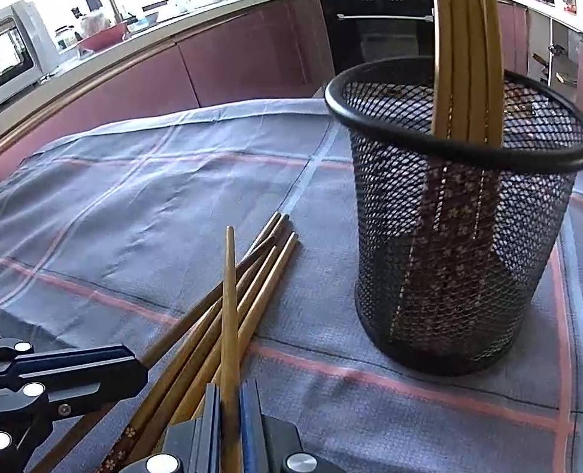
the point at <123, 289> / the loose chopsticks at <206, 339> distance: 7 centimetres
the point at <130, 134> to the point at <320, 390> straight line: 36 centimetres
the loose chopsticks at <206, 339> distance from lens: 15 centimetres
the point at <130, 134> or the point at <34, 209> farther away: the point at <130, 134>
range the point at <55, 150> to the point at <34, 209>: 16 centimetres
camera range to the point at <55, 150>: 41 centimetres
